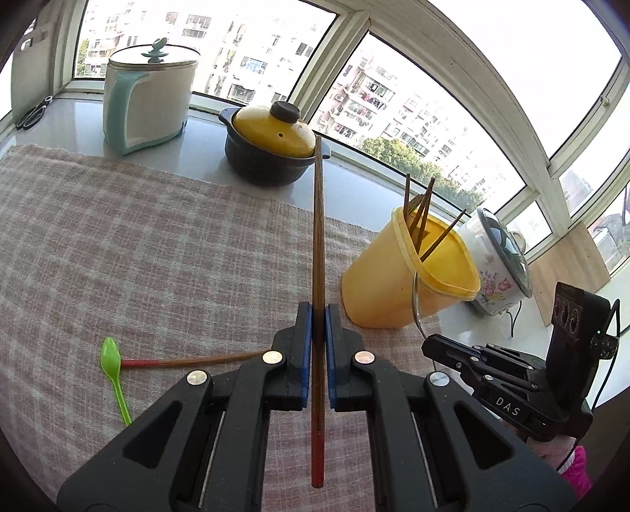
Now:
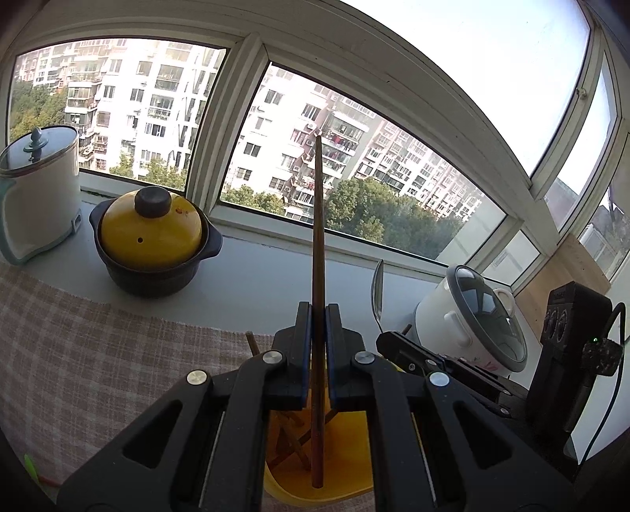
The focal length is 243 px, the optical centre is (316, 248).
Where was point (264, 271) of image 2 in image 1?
[345, 184]
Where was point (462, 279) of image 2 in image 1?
[488, 219]
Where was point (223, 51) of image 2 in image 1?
[333, 15]
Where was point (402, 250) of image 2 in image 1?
[439, 195]
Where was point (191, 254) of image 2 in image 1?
[310, 154]
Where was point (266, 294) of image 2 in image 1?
[349, 199]
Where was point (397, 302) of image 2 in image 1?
hidden
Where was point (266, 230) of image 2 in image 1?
[343, 156]
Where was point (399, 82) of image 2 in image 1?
[459, 66]
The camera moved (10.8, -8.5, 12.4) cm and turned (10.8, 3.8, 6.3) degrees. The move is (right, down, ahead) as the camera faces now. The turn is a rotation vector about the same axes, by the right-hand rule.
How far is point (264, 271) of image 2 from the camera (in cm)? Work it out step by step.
In image 1: (345, 184)
Lens distortion: small
With the camera's turn undone = (345, 184) rotated by (-10.8, -3.8, -6.3) degrees = (324, 230)
Disparity in x = 324 − 264 = 60 px
Pixels from centre = 324 − 316 = 8 px
Depth = (focal length × move right − pixels from centre × move ahead) / disparity = (243 × 10.8 − 8 × 12.4) / 60 = (2624.4 − 99.2) / 60 = 2525.2 / 60 = 42.1 cm
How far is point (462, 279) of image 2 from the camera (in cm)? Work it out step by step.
In image 1: (488, 219)
Lens distortion: too large to triangulate
Estimated depth ≈ 41.2 cm
